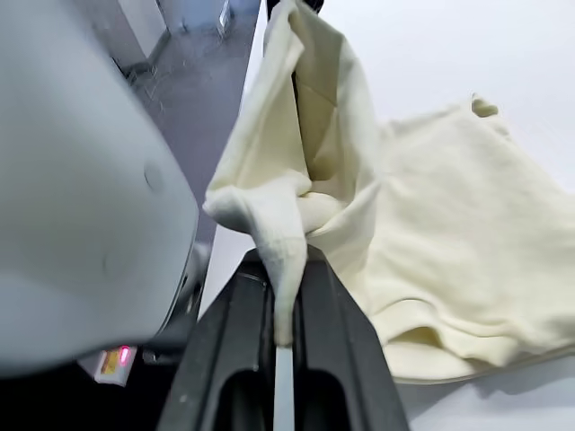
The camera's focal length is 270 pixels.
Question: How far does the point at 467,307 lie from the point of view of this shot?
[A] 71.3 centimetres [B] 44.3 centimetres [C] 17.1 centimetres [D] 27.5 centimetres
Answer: [C] 17.1 centimetres

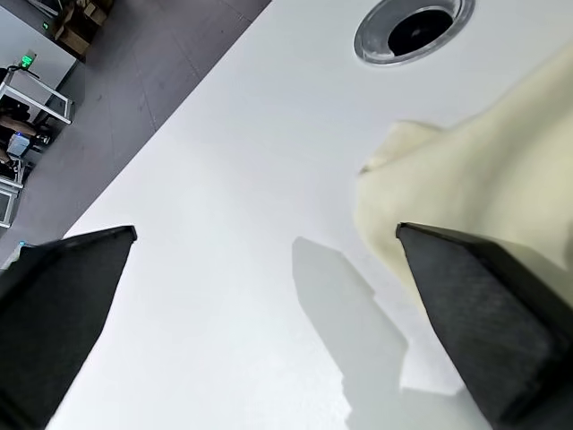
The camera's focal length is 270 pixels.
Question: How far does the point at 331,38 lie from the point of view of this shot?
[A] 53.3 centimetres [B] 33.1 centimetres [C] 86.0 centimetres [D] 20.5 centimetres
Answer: [D] 20.5 centimetres

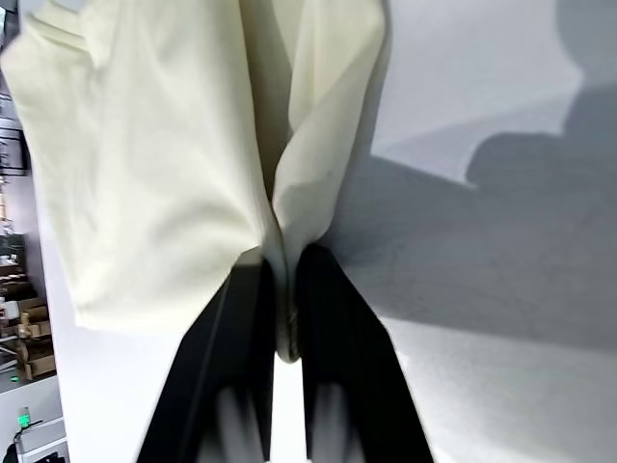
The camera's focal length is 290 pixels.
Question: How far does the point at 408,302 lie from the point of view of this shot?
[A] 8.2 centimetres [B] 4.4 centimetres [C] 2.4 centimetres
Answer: [A] 8.2 centimetres

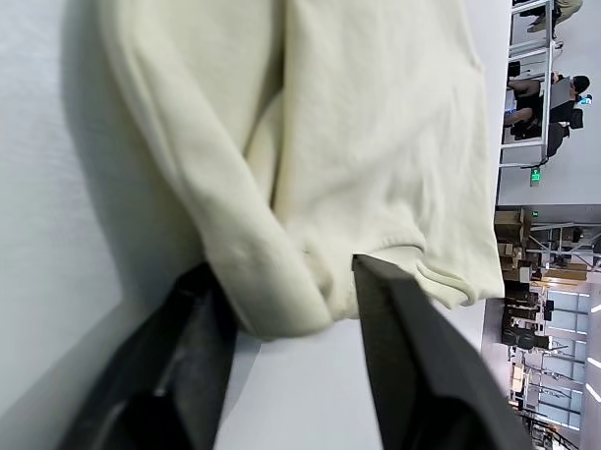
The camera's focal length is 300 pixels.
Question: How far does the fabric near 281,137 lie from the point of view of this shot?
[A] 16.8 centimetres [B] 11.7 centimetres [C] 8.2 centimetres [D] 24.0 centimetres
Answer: [C] 8.2 centimetres

